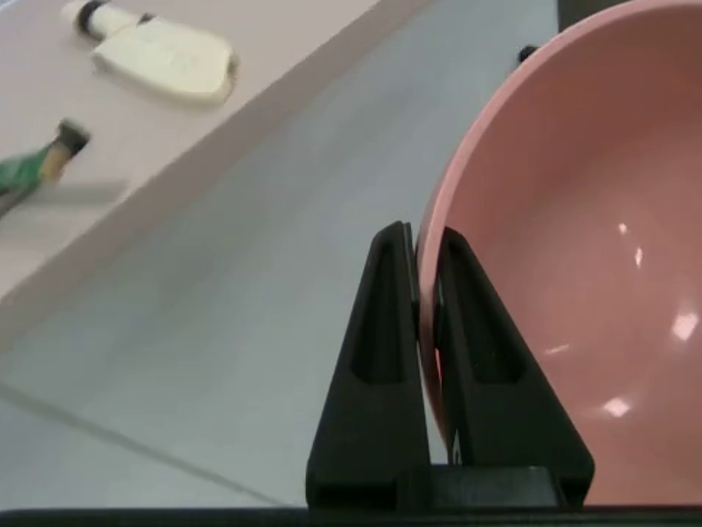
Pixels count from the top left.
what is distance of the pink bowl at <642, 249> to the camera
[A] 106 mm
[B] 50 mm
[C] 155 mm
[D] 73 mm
[C]
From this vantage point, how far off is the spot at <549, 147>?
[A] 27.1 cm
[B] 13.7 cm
[B]
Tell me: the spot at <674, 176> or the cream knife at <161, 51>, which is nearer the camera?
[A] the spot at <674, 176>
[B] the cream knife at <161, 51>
[A]
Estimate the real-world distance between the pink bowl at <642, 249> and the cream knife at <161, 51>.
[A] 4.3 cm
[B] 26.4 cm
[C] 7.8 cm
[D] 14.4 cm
[B]
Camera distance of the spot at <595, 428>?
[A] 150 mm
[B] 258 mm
[A]
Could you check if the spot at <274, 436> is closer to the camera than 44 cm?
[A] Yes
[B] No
[A]
